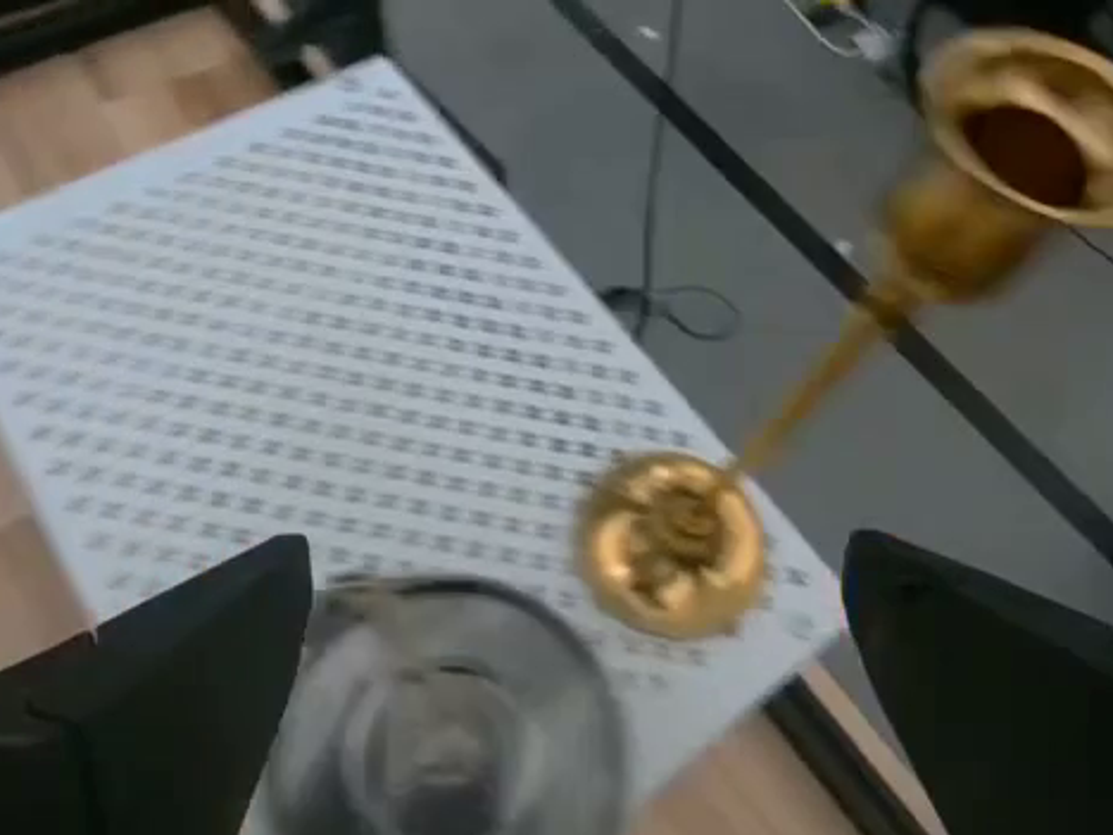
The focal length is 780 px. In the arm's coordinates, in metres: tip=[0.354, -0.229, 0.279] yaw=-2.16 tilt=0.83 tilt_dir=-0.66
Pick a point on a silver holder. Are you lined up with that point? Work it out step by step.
Silver holder: pixel (445, 729)
Going straight down, the gripper lands at: (509, 711)
Gap right in the image ~ -0.020 m
Gap up in the image ~ -0.005 m
Image right, in the arm's axes = (cos(yaw), sin(yaw)) = (cos(-2.16), sin(-2.16)) = (-0.556, -0.831)
Image up, in the arm's axes = (-sin(yaw), cos(yaw)) = (0.831, -0.556)
Move = gap right * image right + gap up * image up = -0.020 * (-0.556, -0.831) + (-0.005) * (0.831, -0.556) = (0.007, 0.019) m
New position = tip + move = (0.354, -0.229) + (0.007, 0.019) = (0.361, -0.210) m
Length of the move = sqrt(0.007**2 + 0.019**2) = 0.02025 m
Lined up (within 0.02 m)? 0.02025 >= 0.02, so no
